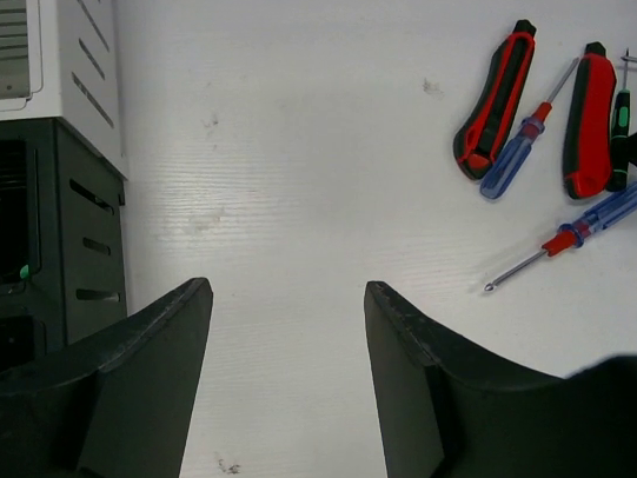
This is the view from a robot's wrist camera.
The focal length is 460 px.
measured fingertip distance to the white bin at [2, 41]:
29.6 cm
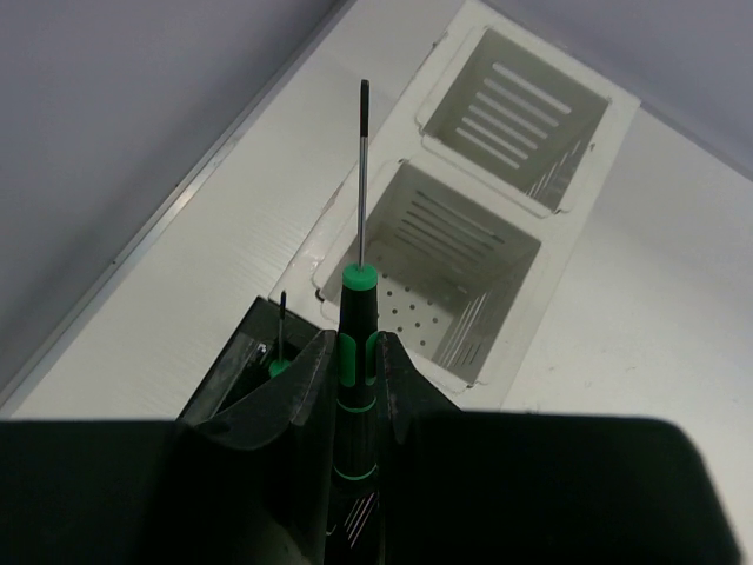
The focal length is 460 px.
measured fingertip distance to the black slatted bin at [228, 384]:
5.9 cm
